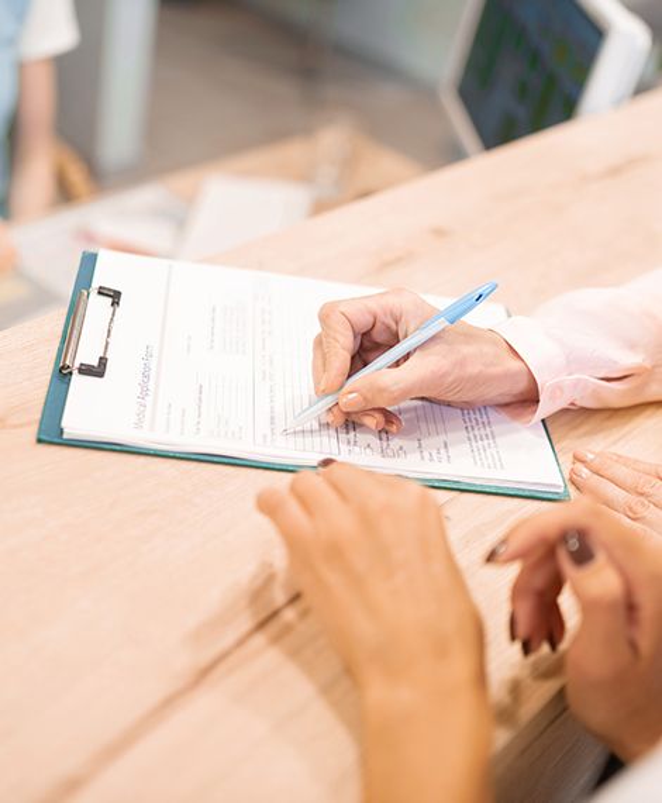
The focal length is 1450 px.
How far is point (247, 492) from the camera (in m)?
0.764
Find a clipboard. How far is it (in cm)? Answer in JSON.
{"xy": [96, 369], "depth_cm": 80.2}
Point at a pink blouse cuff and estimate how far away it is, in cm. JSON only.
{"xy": [538, 366], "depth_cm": 85.9}
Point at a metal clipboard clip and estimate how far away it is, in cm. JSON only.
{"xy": [78, 330], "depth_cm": 82.3}
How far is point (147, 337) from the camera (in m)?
0.839
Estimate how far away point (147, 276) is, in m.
0.889
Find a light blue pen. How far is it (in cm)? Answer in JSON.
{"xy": [399, 350], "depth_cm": 81.4}
